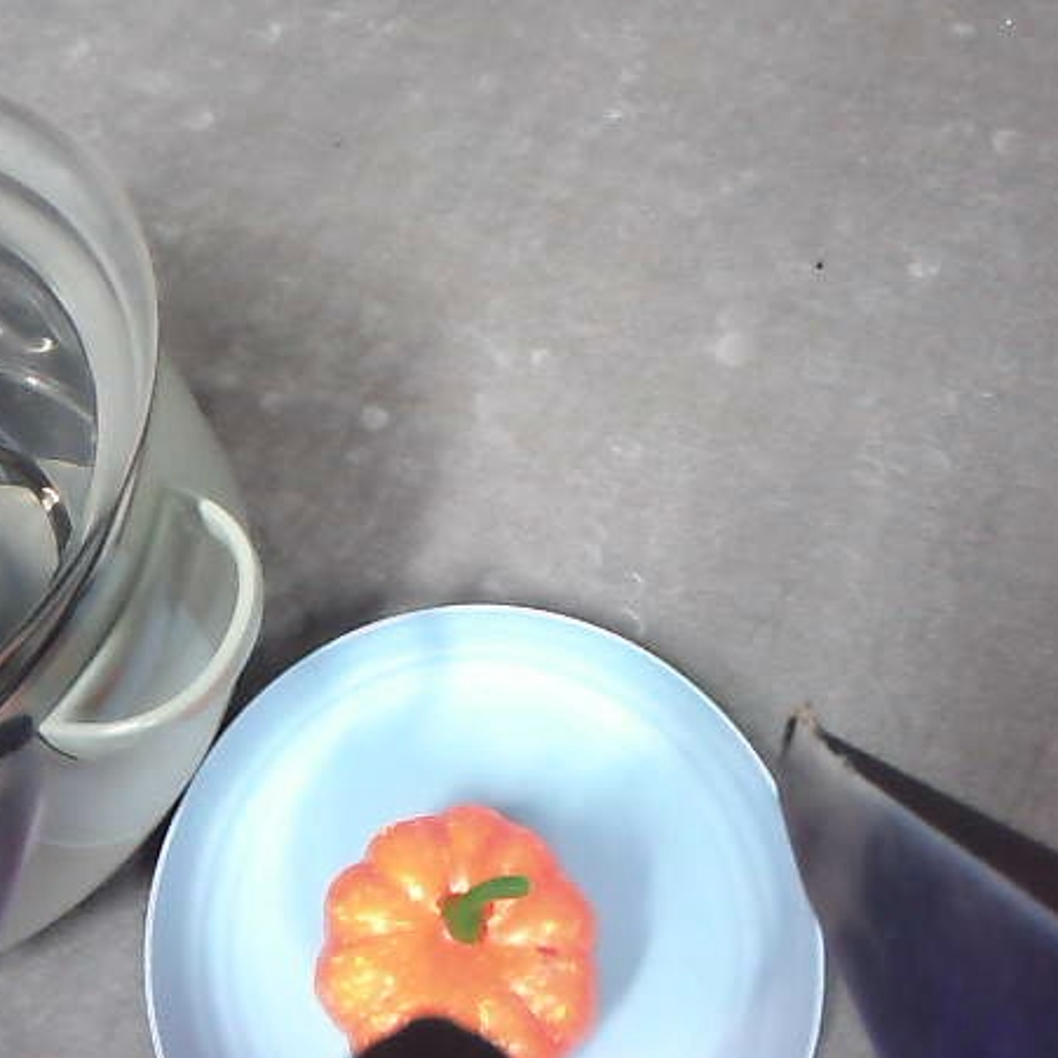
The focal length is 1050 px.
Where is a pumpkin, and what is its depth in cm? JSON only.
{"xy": [456, 948], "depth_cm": 28.3}
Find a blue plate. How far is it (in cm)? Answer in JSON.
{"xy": [679, 803], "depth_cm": 34.4}
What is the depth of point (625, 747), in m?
0.352
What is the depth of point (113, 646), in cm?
26.3
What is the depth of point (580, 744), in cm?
35.5
